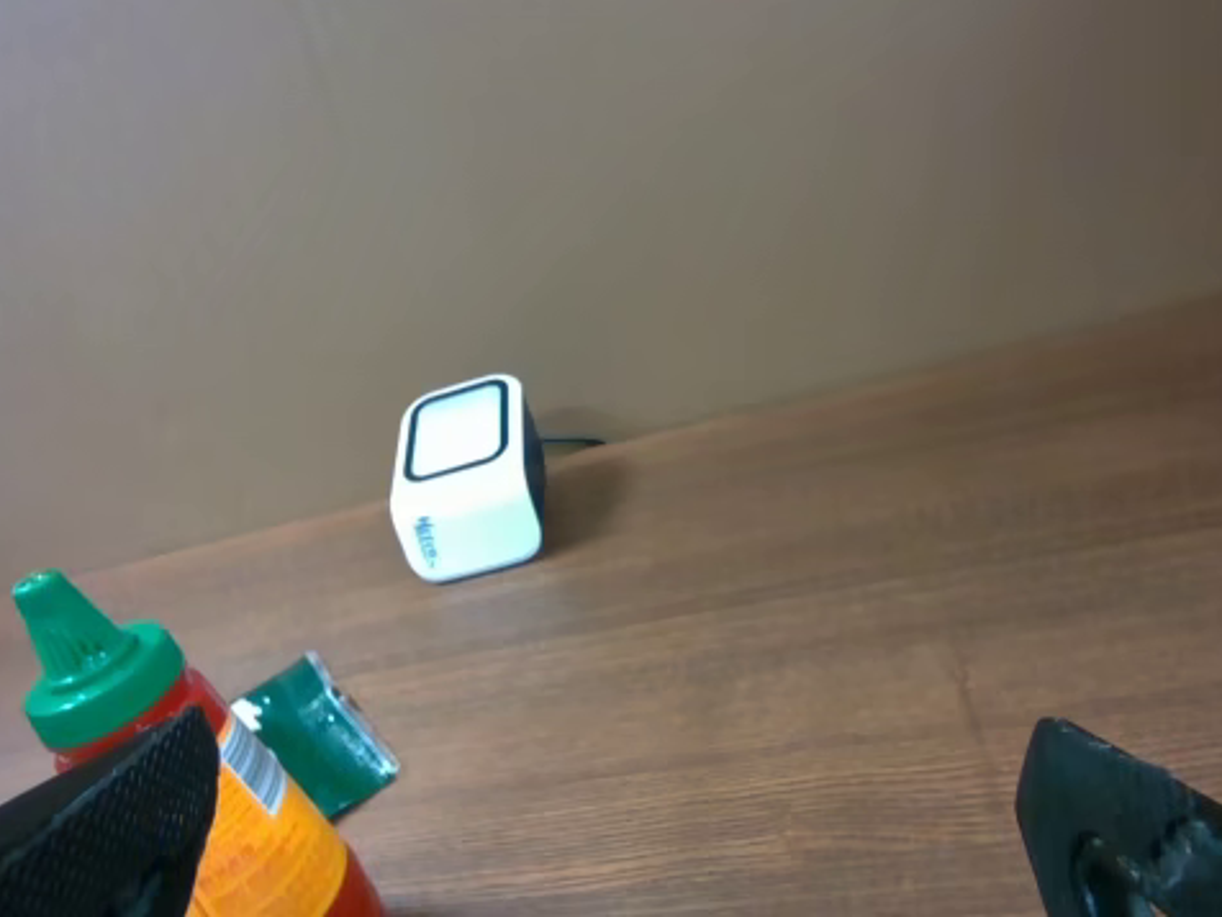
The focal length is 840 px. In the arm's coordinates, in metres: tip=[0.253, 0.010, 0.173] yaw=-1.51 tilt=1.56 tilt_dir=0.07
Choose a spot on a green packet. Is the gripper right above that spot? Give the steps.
Green packet: at (299, 712)
Spot straight below the gripper: below the image
Offset right in the image: about -0.233 m
Offset up in the image: about 0.267 m
Image right, in the arm's axes = (cos(yaw), sin(yaw)) = (cos(-1.51), sin(-1.51)) = (0.061, -0.998)
Image up, in the arm's axes = (-sin(yaw), cos(yaw)) = (0.998, 0.061)
Move = offset right * image right + offset up * image up = -0.233 * (0.061, -0.998) + 0.267 * (0.998, 0.061) = (0.252, 0.249) m
New position = tip + move = (0.253, 0.010) + (0.252, 0.249) = (0.505, 0.259) m
Distance to move = sqrt(0.252^2 + 0.249^2) = 0.354 m
Lined up (within 0.02 m)? 0.354 >= 0.02, so no
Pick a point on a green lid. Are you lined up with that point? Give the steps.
Green lid: at (109, 663)
Spot straight below the gripper: below the image
Offset right in the image: about -0.147 m
Offset up in the image: about 0.098 m
Image right, in the arm's axes = (cos(yaw), sin(yaw)) = (cos(-1.51), sin(-1.51)) = (0.061, -0.998)
Image up, in the arm's axes = (-sin(yaw), cos(yaw)) = (0.998, 0.061)
Move = offset right * image right + offset up * image up = -0.147 * (0.061, -0.998) + 0.098 * (0.998, 0.061) = (0.089, 0.153) m
New position = tip + move = (0.253, 0.010) + (0.089, 0.153) = (0.342, 0.163) m
Distance to move = sqrt(0.089^2 + 0.153^2) = 0.177 m
Lined up (within 0.02 m)? 0.177 >= 0.02, so no
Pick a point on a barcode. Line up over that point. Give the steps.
Barcode: at (247, 759)
Spot straight below the gripper: below the image
Offset right in the image: about -0.137 m
Offset up in the image: about 0.109 m
Image right, in the arm's axes = (cos(yaw), sin(yaw)) = (cos(-1.51), sin(-1.51)) = (0.061, -0.998)
Image up, in the arm's axes = (-sin(yaw), cos(yaw)) = (0.998, 0.061)
Move = offset right * image right + offset up * image up = -0.137 * (0.061, -0.998) + 0.109 * (0.998, 0.061) = (0.100, 0.143) m
New position = tip + move = (0.253, 0.010) + (0.100, 0.143) = (0.353, 0.153) m
Distance to move = sqrt(0.100^2 + 0.143^2) = 0.174 m
Lined up before moving (within 0.02 m)? 0.174 >= 0.02, so no
